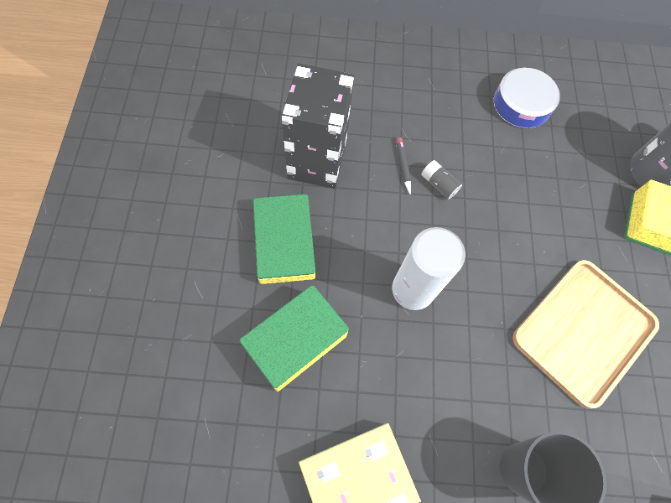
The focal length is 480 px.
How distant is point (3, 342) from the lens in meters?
0.546

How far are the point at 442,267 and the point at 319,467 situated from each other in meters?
0.238

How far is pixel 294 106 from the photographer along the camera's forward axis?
52.0 centimetres

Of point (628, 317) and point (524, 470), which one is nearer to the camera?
point (524, 470)

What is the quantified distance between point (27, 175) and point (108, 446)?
123.4 cm

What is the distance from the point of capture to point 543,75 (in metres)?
0.680

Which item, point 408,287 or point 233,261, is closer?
point 408,287

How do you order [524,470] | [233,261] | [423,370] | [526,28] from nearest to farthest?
[524,470], [423,370], [233,261], [526,28]

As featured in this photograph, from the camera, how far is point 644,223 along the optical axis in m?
0.594

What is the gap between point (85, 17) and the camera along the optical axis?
1.675 metres

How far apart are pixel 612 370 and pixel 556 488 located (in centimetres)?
16.0

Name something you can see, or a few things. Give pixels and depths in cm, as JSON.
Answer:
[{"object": "sponge", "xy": [294, 337], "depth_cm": 52.3}, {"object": "box", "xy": [361, 471], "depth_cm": 48.7}, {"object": "battery", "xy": [441, 179], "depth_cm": 62.2}]

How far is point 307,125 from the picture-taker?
0.520 meters

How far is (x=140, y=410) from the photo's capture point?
526 millimetres

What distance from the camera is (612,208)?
0.646m

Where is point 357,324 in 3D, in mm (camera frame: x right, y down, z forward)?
(27, 87, 572)

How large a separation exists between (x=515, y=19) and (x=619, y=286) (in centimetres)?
53.5

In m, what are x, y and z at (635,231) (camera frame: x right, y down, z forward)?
(0.383, -0.025, 0.609)
